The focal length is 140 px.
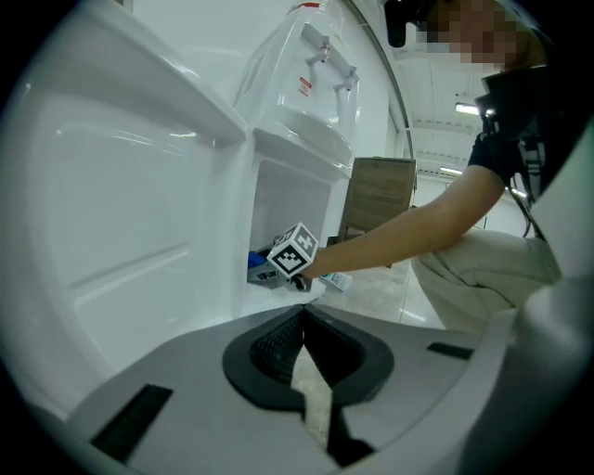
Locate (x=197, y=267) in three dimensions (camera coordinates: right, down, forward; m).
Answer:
(-0.139, 0.043, 0.167)

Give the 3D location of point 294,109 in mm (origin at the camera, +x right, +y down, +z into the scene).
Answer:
(-6, -208, 183)

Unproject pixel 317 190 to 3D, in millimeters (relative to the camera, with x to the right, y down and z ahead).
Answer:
(57, -136, 400)

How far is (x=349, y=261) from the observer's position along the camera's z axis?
0.255m

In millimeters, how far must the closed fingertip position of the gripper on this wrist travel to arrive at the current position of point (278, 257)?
160

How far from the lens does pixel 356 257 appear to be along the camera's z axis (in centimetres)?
24.9

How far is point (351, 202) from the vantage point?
1.036 m

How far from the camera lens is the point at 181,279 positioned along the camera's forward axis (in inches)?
5.57

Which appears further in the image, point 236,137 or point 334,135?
point 334,135

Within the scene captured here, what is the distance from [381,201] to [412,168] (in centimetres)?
31.5

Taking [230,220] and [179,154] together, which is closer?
[179,154]

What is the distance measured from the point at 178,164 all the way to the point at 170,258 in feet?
0.338

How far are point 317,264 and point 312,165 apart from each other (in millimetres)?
217

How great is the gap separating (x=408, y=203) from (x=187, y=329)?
44.83 inches

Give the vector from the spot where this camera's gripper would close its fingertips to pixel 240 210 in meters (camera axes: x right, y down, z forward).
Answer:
(-0.096, -0.094, 0.094)

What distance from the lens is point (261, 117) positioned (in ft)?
0.552

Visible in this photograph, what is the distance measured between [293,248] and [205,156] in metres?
0.196

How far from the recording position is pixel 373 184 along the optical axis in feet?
2.991

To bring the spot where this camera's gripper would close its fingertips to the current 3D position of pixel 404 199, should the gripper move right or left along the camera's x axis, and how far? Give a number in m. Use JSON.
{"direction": "right", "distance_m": 0.696}

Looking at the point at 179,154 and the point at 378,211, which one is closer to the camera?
the point at 179,154

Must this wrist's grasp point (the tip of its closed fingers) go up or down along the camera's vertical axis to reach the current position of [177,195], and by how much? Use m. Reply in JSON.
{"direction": "up", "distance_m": 0.099}

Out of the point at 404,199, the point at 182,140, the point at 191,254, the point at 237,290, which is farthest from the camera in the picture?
the point at 404,199

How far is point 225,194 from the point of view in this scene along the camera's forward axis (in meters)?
0.177

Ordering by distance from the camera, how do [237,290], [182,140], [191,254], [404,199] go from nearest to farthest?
[182,140], [191,254], [237,290], [404,199]

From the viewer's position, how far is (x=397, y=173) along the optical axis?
792mm

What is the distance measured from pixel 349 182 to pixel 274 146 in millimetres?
966

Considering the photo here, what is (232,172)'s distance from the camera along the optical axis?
0.173 metres
